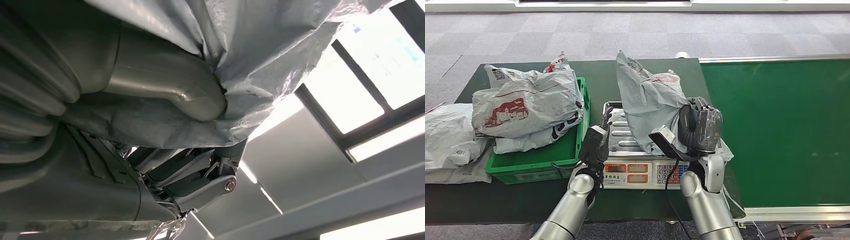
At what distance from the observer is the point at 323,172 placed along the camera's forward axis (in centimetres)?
256.4

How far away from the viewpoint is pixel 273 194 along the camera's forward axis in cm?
290.2

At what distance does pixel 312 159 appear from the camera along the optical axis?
2.569m
